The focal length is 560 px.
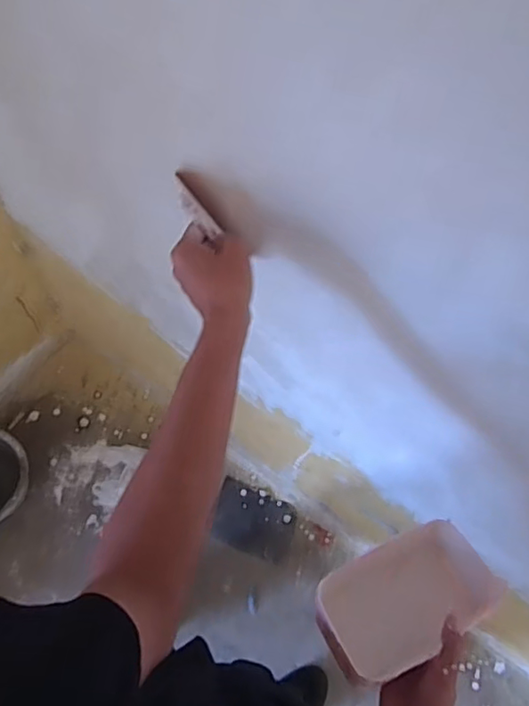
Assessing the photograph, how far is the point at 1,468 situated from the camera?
1.43 meters

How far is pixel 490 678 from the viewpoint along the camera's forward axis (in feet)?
4.69

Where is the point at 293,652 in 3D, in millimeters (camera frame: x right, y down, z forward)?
(73, 758, 1432)

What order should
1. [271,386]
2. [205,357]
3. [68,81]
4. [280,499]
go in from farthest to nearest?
[280,499] > [271,386] > [68,81] > [205,357]

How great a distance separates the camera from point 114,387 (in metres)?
1.62

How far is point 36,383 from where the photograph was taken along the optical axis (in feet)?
5.14

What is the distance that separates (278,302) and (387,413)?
21.7 cm

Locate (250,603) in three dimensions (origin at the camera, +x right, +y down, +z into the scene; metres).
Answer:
(-0.036, 0.643, 1.453)

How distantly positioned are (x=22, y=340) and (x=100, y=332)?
0.24 m

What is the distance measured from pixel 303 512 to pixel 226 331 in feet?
3.73

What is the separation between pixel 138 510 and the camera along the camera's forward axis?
44.7cm

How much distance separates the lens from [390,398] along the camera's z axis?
751 millimetres

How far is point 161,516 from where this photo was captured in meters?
0.45

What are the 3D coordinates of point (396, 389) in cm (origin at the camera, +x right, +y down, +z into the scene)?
(17.0, 4.8, 72.7)

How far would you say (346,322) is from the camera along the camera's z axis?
0.68 metres

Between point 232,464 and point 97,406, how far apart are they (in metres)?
0.43

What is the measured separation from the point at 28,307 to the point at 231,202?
88.5 cm

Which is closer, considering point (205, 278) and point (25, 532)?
point (205, 278)

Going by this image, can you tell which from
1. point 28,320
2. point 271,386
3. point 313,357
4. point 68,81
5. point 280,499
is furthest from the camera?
point 280,499

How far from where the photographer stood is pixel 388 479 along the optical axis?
983 millimetres

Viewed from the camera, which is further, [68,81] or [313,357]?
[313,357]

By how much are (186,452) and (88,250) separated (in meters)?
0.67

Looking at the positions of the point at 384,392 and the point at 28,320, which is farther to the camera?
the point at 28,320
